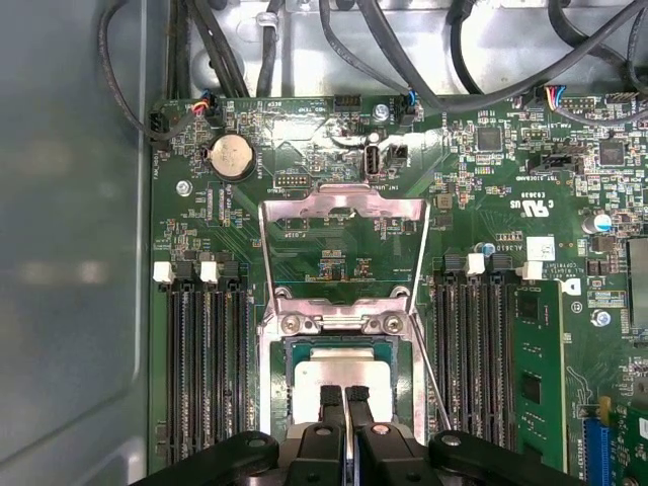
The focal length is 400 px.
need distance point (197,79) to the cpu cover @ (339,200) 10.4 centimetres
Does the cpu cover @ (339,200) lie farther from the camera than point (39,158)? Write 1 for yes and 0 for no. 1
10 centimetres — is point (511,312) closer than that to the camera? Write 1 for yes and 0 for no. 0
depth of point (197,79) 21.1 centimetres
Depth estimate for point (334,147), please. 19.2 centimetres
How distant is point (379,266) from point (632,163)? 13.1 centimetres
From this vantage point, how far off is point (632,163)? 18.9 centimetres
